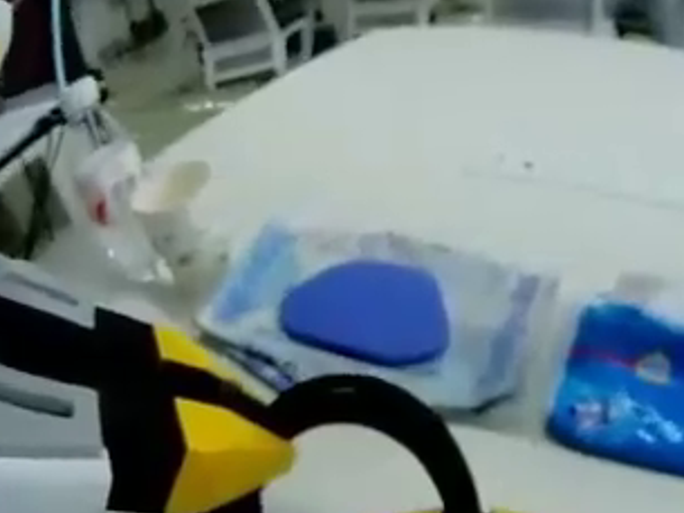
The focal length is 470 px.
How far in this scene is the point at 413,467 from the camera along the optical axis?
209mm

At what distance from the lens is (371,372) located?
0.838ft

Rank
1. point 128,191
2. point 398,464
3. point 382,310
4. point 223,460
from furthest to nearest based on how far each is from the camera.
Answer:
point 128,191
point 382,310
point 398,464
point 223,460

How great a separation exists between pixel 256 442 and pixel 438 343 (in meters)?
0.151

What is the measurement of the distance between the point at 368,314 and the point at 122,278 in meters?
0.260

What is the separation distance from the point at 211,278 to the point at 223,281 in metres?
0.031

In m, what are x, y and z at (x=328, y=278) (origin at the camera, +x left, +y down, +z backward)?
(0.009, 0.015, -0.314)

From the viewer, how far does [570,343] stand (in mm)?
204

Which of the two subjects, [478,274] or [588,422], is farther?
[478,274]

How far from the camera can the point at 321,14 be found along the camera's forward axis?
3212 millimetres

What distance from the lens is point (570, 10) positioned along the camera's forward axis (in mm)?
1441

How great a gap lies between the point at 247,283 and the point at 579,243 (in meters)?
0.234

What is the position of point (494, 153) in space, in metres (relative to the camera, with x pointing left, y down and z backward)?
(-0.141, -0.100, -0.428)

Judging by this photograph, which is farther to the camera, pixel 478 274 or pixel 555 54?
pixel 555 54

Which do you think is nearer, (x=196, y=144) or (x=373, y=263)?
(x=373, y=263)

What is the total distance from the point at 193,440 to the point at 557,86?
0.605 metres

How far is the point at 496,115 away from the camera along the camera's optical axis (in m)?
0.500

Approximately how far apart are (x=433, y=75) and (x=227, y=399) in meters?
0.620

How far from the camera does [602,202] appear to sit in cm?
33.4

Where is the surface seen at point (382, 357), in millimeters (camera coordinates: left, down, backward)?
(-21, 55, -256)

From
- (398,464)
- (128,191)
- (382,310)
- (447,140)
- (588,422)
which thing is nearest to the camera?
(588,422)

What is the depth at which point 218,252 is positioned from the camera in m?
0.346

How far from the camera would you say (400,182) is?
420 mm
